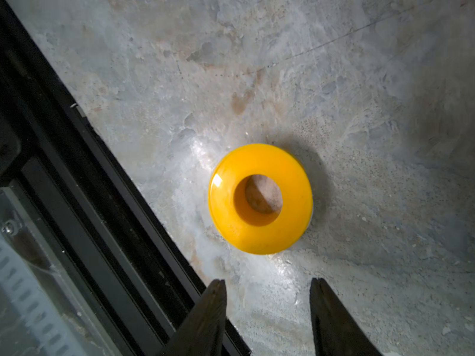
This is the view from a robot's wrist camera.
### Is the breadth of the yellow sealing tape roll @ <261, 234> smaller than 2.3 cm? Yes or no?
no

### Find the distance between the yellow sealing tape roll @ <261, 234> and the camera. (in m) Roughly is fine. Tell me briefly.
The camera sees the yellow sealing tape roll @ <261, 234> at a depth of 0.11 m.

